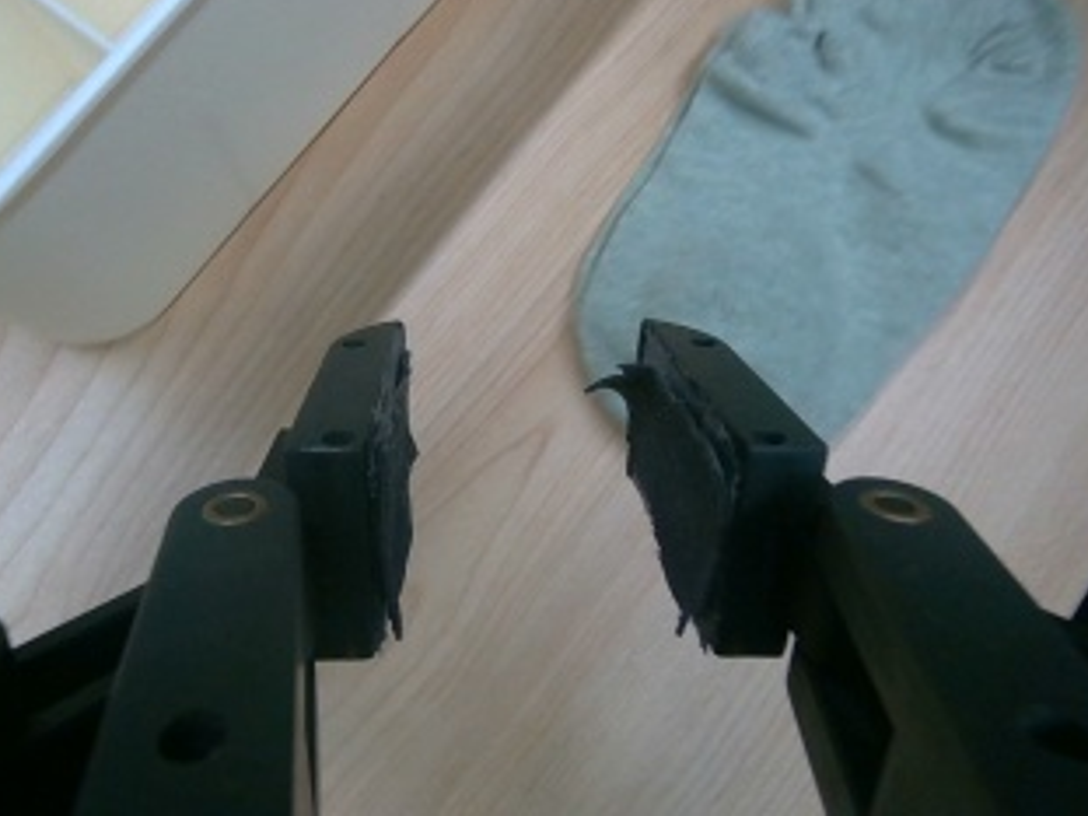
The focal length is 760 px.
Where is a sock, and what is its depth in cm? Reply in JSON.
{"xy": [799, 229], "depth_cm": 19.0}
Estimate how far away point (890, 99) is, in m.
0.200
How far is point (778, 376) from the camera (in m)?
0.177
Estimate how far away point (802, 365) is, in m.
0.178
